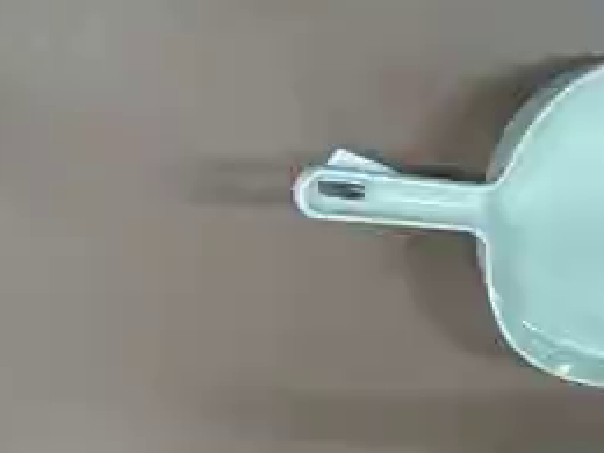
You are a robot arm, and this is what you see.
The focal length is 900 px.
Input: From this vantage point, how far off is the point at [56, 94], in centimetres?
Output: 58.4 cm
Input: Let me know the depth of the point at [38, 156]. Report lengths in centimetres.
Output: 59.4 cm
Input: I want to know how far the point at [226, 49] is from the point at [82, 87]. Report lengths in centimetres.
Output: 9.8 cm
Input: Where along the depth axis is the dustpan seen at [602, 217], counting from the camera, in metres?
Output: 0.633 m
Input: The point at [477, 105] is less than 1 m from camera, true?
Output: yep
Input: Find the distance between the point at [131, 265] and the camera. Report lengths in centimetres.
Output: 61.8 cm
